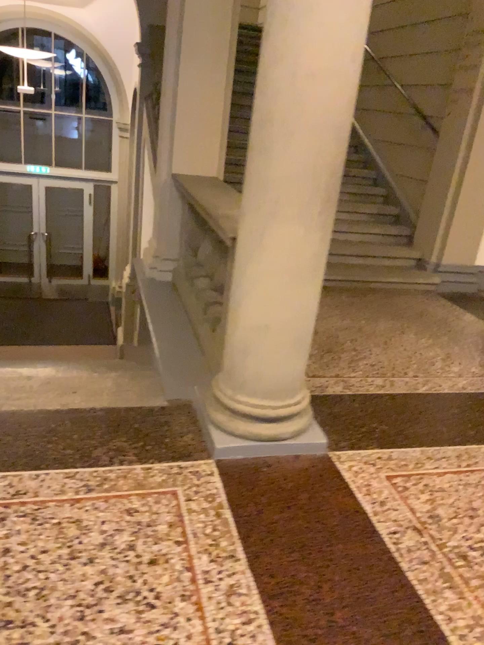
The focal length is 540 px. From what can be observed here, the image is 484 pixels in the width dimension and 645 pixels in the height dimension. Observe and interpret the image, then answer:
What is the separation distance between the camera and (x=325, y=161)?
201cm

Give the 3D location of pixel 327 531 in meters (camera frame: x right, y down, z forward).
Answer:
(0.32, 0.79, 1.97)

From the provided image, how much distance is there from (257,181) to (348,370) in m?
1.57

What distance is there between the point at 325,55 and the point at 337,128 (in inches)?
9.9

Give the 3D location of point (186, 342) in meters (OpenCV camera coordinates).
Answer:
(-0.34, 0.17, 3.34)

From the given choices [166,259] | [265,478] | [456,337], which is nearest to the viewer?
[265,478]

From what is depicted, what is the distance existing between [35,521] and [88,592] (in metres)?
0.36

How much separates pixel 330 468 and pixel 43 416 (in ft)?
4.29

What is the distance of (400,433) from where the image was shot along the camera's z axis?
2.66 metres

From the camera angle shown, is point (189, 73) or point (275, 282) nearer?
point (275, 282)

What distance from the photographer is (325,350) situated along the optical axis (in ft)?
11.5

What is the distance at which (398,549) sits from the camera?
1922mm

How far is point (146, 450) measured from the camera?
7.51 ft

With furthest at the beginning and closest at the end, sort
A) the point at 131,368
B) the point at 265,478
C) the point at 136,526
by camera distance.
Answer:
the point at 131,368 → the point at 265,478 → the point at 136,526

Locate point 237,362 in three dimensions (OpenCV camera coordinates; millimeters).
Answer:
(-18, 206, 2340)

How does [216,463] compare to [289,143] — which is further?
[216,463]

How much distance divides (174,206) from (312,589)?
3.34 metres

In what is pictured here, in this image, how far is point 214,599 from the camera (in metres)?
1.63

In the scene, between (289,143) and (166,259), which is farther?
(166,259)

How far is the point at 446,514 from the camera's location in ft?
6.97

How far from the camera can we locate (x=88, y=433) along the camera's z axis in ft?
7.74

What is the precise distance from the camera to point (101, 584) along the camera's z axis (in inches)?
64.5

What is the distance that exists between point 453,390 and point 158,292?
2253 millimetres
